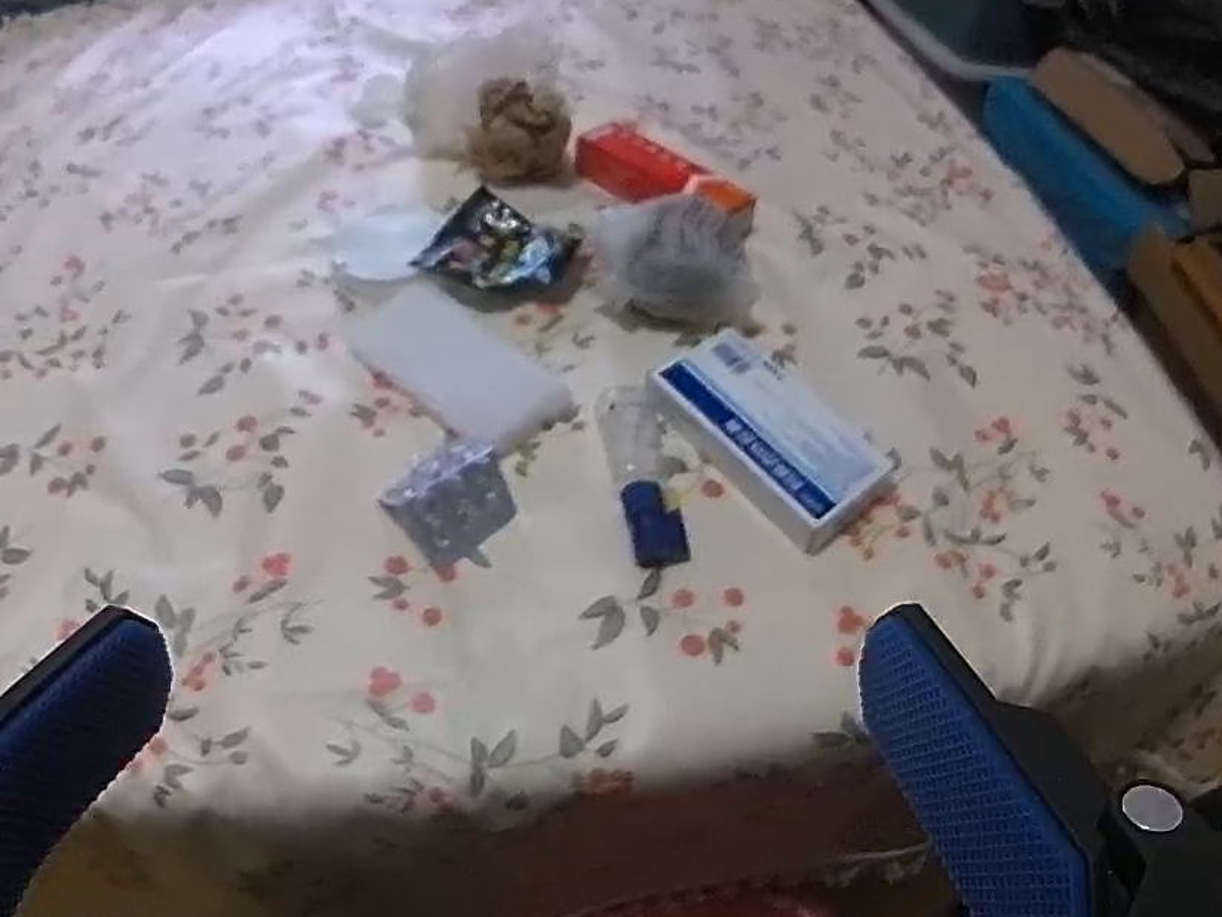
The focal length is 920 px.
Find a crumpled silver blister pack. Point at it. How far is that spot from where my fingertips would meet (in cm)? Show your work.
Where the fingertips would meet: pixel (487, 610), depth ≈ 13.1 cm
Crumpled silver blister pack: pixel (448, 505), depth ≈ 44.6 cm
Ahead = object depth - fingertip depth = 44.6 - 13.1 = 31.5 cm
Right of the fingertips ≈ -2.0 cm
Down from the fingertips ≈ 3.1 cm
Distance = √(ahead² + right² + down²) = √(31.5² + (-2.0)² + 3.1²) = 31.7 cm
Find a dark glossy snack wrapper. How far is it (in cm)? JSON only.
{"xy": [500, 252], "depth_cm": 59.1}
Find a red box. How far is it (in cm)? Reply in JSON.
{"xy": [641, 163], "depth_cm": 62.8}
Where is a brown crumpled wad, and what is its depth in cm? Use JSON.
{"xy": [522, 126], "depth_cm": 63.3}
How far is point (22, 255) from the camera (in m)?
0.650
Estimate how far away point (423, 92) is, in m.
0.663
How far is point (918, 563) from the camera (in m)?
0.431
